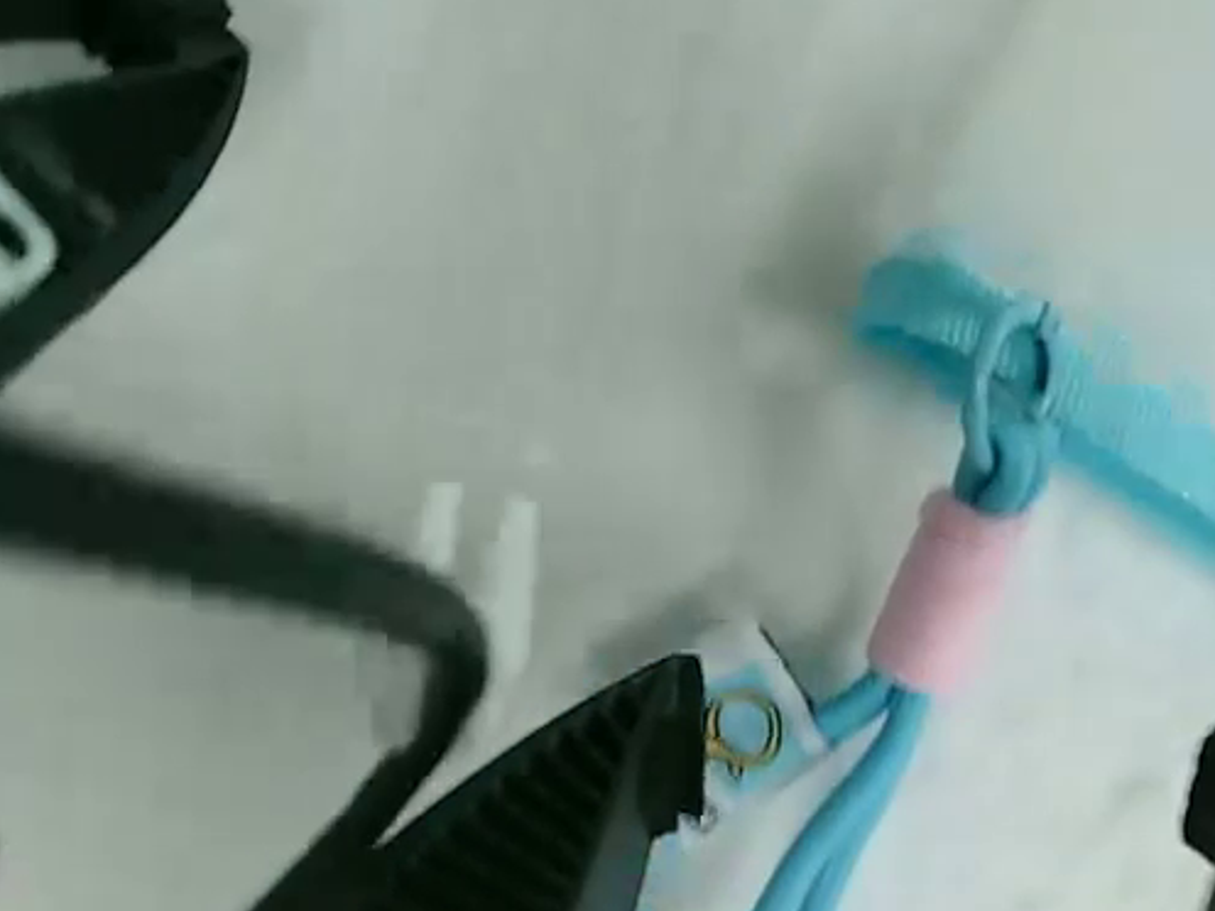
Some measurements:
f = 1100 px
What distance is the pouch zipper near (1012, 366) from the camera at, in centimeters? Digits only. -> 16.4
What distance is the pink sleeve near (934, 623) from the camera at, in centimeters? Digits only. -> 16.8
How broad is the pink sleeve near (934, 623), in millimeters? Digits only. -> 15
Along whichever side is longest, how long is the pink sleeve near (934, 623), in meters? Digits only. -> 0.029
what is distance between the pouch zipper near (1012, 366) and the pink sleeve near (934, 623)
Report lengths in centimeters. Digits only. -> 4.0
